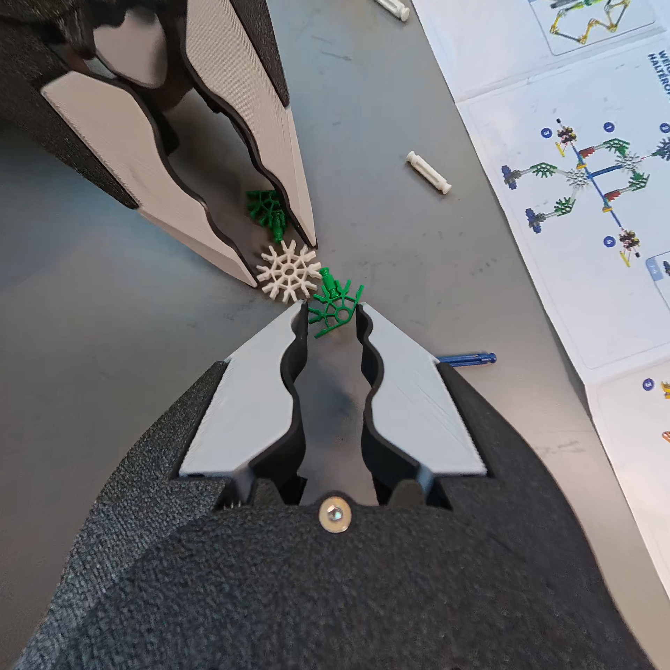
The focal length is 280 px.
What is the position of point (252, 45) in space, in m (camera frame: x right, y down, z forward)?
(-0.032, -0.112, 0.109)

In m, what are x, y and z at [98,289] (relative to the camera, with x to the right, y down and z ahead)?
(-0.147, -0.029, 0.175)

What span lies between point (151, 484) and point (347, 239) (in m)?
0.152

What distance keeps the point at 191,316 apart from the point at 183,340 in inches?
0.59

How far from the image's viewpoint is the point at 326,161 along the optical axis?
0.589ft

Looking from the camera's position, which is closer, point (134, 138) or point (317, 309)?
point (134, 138)

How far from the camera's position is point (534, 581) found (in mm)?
44

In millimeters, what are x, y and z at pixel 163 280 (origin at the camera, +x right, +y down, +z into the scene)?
(-106, -34, 174)

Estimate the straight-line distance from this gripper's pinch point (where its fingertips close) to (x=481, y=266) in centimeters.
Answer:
9.3

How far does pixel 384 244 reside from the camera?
0.172 m

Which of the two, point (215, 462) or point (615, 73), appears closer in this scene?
point (215, 462)

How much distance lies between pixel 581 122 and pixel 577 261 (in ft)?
0.297

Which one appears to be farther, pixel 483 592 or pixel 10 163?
pixel 10 163

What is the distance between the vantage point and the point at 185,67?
106 mm

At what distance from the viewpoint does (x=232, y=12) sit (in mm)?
102

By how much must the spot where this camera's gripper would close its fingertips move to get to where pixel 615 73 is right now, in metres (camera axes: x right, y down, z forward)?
(0.178, -0.151, 0.025)

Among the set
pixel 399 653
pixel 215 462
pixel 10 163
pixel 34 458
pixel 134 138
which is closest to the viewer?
pixel 399 653

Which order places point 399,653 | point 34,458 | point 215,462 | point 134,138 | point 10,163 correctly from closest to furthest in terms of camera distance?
point 399,653
point 215,462
point 134,138
point 34,458
point 10,163

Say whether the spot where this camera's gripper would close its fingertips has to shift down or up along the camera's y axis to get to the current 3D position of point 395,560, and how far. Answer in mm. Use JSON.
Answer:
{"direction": "down", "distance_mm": 51}

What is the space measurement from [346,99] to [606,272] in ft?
0.633

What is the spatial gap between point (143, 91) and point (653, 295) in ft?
0.956

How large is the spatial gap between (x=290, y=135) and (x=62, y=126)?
83 mm

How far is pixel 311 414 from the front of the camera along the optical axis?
0.533ft

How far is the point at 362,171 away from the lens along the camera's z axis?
0.584 feet

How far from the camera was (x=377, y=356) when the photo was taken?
0.098 m

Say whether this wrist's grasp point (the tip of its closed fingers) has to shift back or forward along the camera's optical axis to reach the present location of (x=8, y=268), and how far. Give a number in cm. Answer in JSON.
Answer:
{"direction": "forward", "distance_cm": 2.5}

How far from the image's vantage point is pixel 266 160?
12.9 cm
